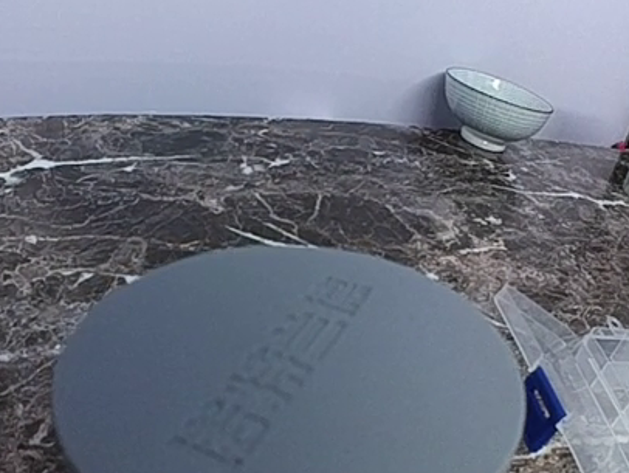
range to pixel (560, 148) (cm):
58.2
pixel (502, 177) camera range (cm):
44.6
distance from pixel (561, 185) to pixel (264, 383) (cm):
47.8
range to pixel (561, 185) (cm):
46.9
